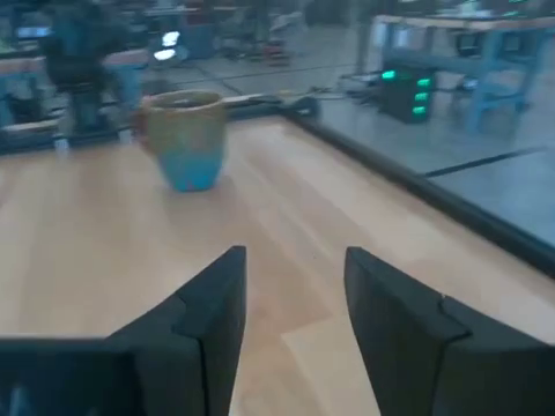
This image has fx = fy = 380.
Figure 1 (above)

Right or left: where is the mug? left
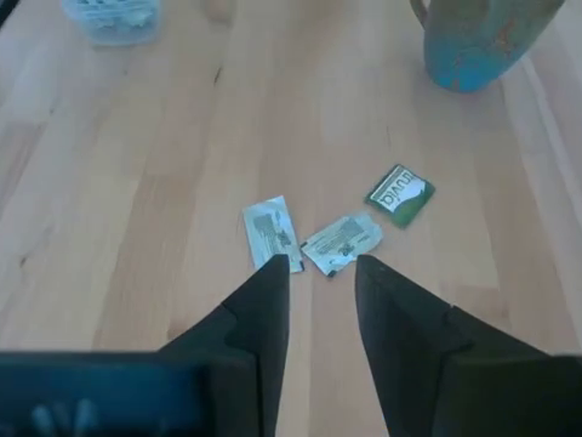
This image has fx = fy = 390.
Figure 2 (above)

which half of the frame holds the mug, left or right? right
